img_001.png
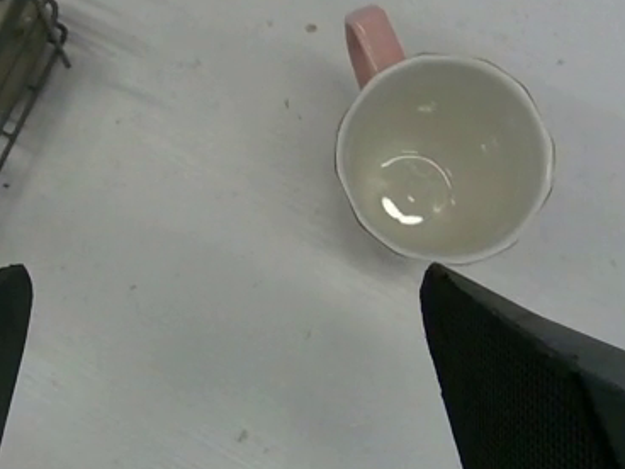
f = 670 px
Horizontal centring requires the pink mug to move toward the left.
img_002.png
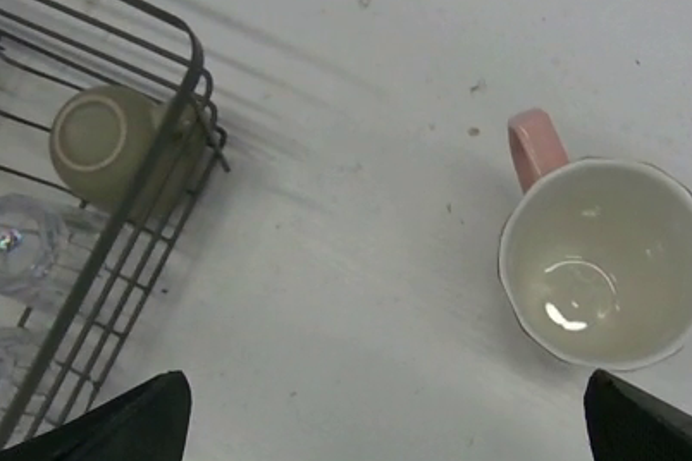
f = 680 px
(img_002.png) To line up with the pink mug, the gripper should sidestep right.
